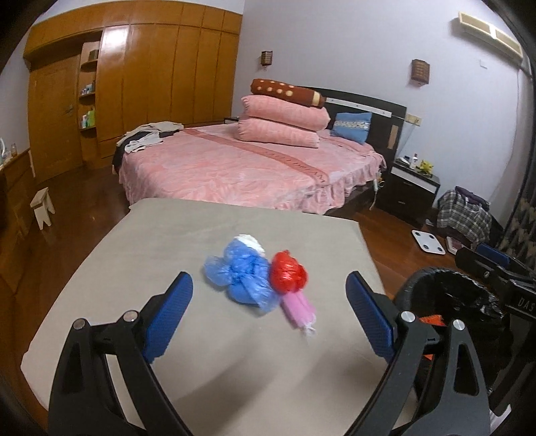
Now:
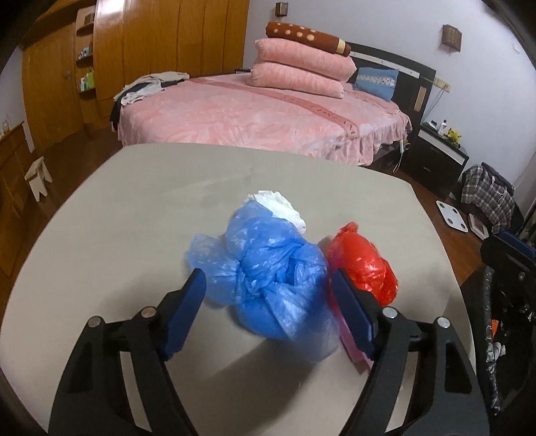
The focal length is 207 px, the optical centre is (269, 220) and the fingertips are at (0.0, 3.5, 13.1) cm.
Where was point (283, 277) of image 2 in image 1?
[249, 271]
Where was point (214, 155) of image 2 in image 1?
[211, 209]
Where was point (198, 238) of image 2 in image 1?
[210, 257]
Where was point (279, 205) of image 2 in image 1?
[249, 241]
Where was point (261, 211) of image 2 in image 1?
[240, 243]
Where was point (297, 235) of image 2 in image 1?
[256, 254]
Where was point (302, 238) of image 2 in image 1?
[258, 255]
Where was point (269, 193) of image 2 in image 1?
[245, 235]
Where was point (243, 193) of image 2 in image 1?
[231, 235]
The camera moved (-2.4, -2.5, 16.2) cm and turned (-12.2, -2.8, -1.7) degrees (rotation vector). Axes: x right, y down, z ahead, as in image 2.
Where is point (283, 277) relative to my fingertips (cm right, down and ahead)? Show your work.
Same point in image 1: (249, 271)
Lens distortion: small
With the camera's turn undone = (249, 271) rotated by (12.2, 2.8, 1.7) degrees = (259, 225)
Disparity in y = 225 - 277 = -52 px
Pixels from centre = 225 - 220 = 5 px
Depth = (focal length × move down - pixels from centre × move ahead) / disparity = (207 × (-2.5) - 5 × 16.2) / (-52) = (-517.5 - 81) / (-52) = -598.5 / (-52) = 11.5 cm
Right of the camera = (x - centre x) × depth / focal length = (283 - 269) × 11.5 / 207 = 0.8 cm
Down from the camera = (y - centre y) × depth / focal length = (277 - 220) × 11.5 / 207 = 3.2 cm
Offset = (right, down, depth) - fingertips = (0.8, 3.2, 11.5) - (0.0, 3.5, 13.1) = (0.8, -0.3, -1.6) cm
Is that point where the fingertips would close? yes
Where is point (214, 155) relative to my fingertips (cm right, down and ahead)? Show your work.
Same point in image 1: (211, 209)
Lens distortion: small
With the camera's turn undone = (211, 209) rotated by (12.2, 2.8, 1.7) degrees = (221, 162)
Disparity in x = 221 - 214 = 7 px, too small to triangulate
Estimated depth ≈ 31.1 cm
Right of the camera ≈ -8.9 cm
Down from the camera ≈ -10.5 cm
Offset = (right, down, depth) - fingertips = (-8.9, -10.5, 31.1) - (0.0, 3.5, 13.1) = (-8.9, -14.0, 18.0) cm
Is that point where the fingertips would close? no
